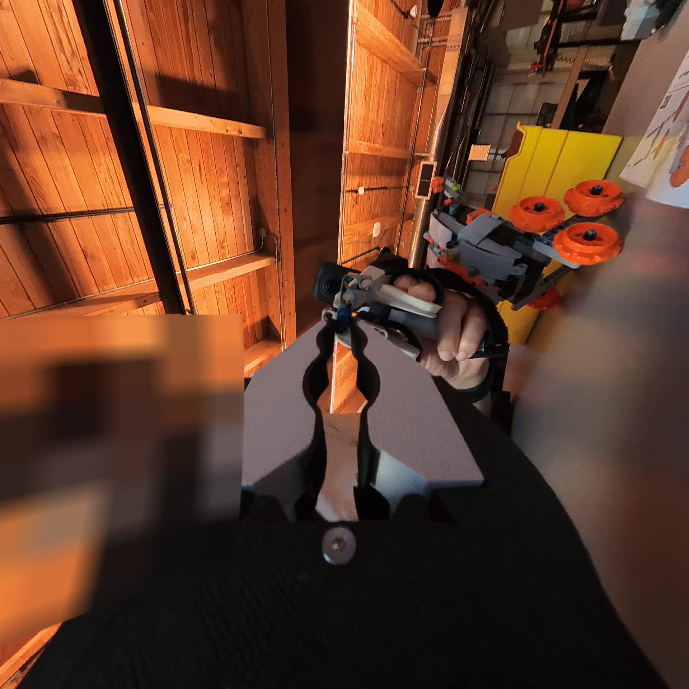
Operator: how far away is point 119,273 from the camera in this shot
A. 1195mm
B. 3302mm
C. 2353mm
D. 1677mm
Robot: C
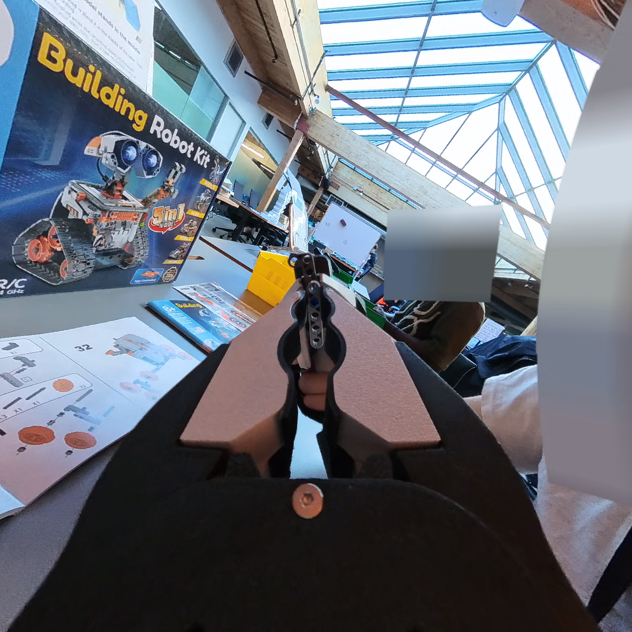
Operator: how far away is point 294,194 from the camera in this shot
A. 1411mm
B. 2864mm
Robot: A
